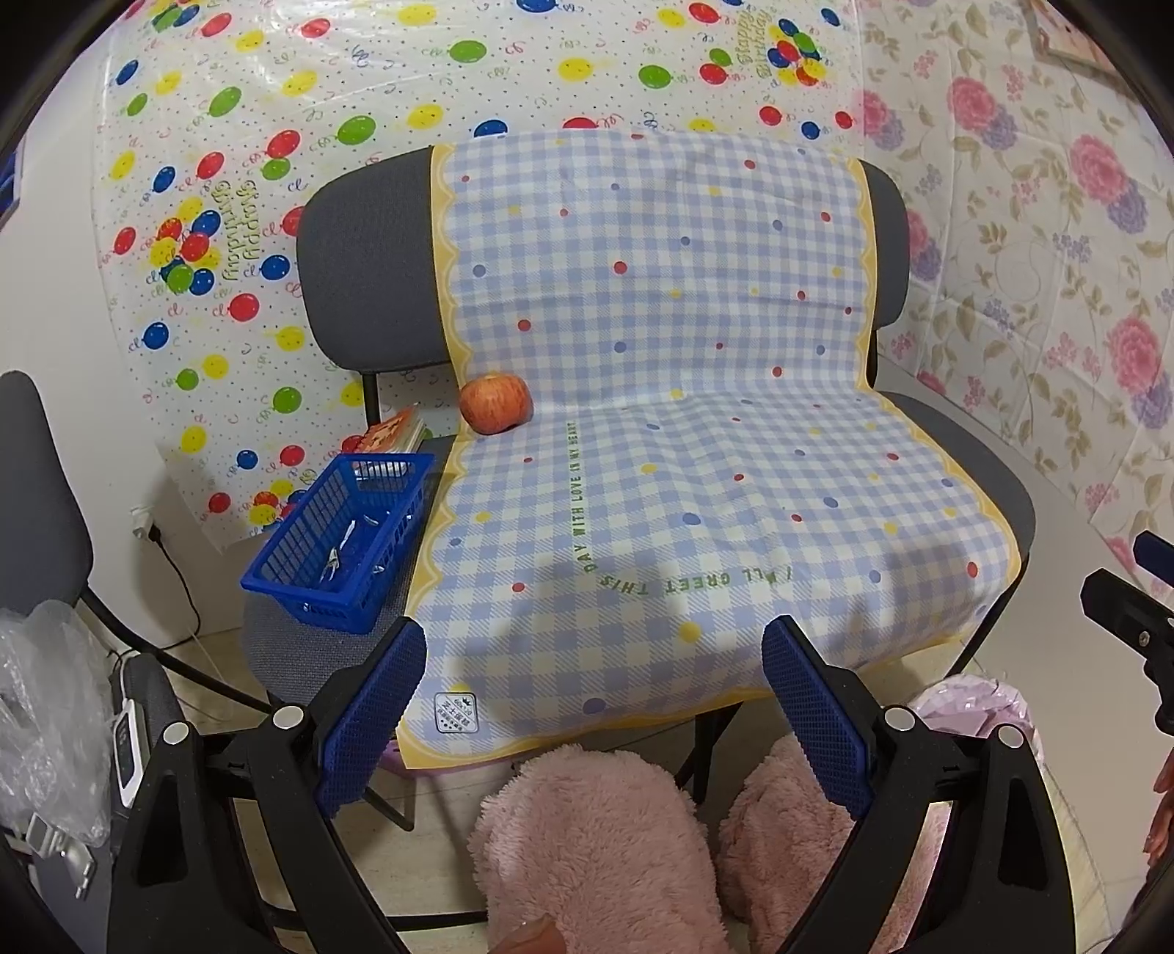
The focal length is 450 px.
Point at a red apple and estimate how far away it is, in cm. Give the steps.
Pixel: (495, 402)
Opposite edges: (462, 416), (527, 389)
Size in the image = √((527 − 462)² + (416 − 389)²) = 70 px
Actual size ≈ 8.0 cm
Depth = focal length × actual size ÷ size in the image = 450 × 8.0 ÷ 70 = 51.4 cm
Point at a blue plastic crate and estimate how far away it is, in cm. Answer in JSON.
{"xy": [368, 494], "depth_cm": 40.0}
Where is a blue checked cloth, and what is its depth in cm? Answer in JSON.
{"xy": [706, 472], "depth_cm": 40.6}
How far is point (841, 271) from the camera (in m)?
0.492
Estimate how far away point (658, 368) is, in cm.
54.9
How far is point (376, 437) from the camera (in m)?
0.494
